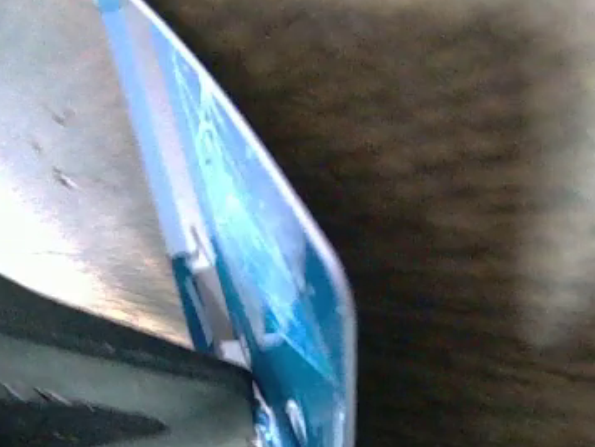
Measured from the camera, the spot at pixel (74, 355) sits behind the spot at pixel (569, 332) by 3.7 cm.
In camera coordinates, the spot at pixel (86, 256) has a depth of 14.1 cm.
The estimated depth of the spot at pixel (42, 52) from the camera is 9.8 cm.
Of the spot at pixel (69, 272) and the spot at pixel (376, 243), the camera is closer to the spot at pixel (376, 243).
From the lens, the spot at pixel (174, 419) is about 9.8 cm away.
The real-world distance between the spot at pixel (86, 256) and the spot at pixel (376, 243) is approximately 9.6 cm.
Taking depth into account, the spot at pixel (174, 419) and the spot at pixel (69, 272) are 7.5 cm apart.
